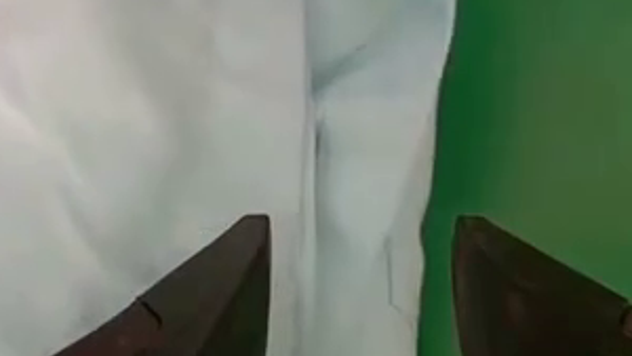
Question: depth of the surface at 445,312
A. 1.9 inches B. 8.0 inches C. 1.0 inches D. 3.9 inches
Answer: B. 8.0 inches

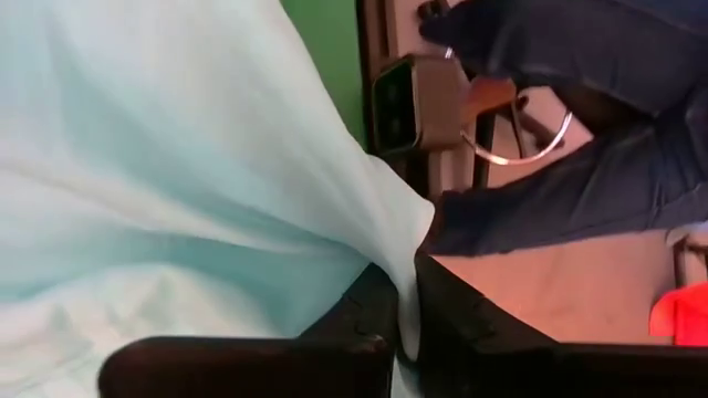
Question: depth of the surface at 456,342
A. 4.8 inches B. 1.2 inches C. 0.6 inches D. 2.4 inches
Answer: D. 2.4 inches

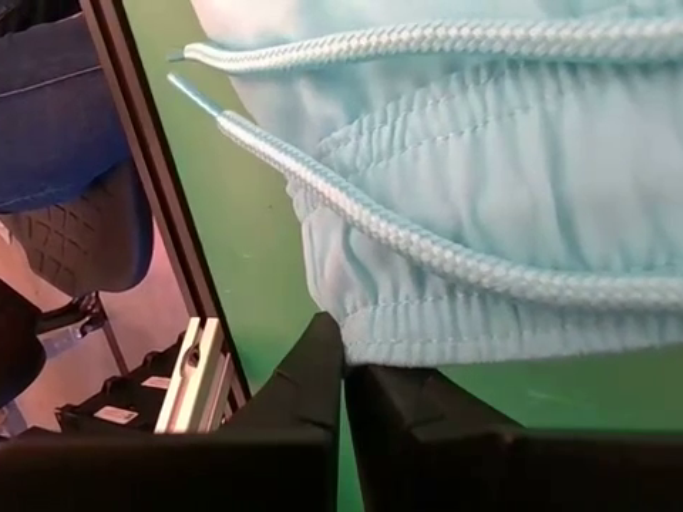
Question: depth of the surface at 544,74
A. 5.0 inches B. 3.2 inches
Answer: B. 3.2 inches

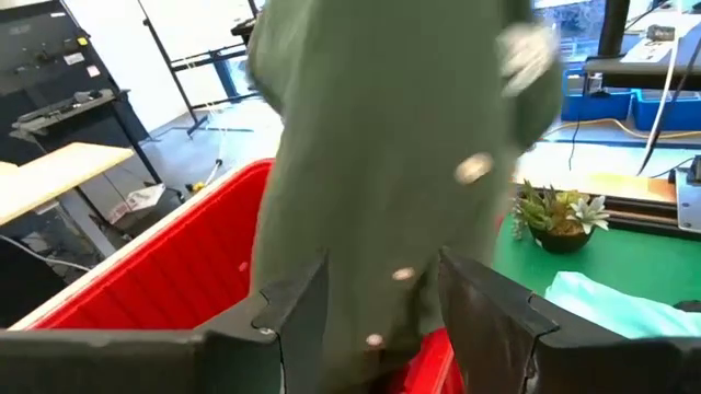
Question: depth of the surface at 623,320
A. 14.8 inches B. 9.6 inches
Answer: A. 14.8 inches

